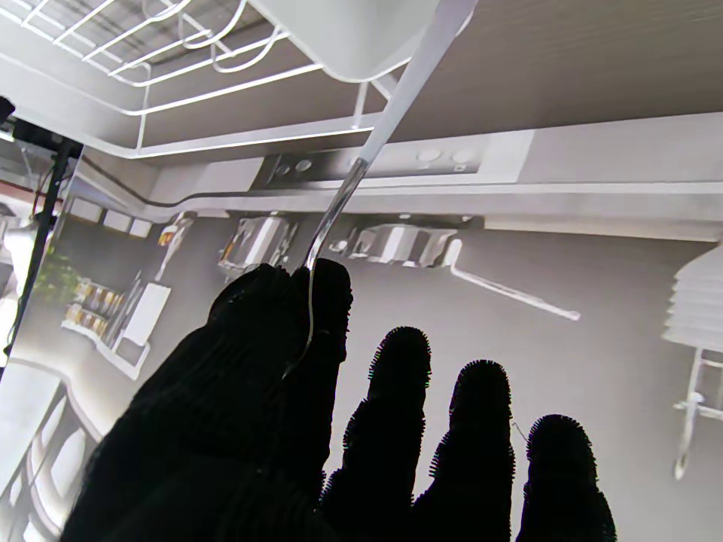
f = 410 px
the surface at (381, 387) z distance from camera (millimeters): 127
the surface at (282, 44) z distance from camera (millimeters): 357
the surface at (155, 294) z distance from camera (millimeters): 658
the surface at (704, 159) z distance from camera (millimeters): 291
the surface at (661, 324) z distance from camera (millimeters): 263
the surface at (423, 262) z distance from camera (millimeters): 382
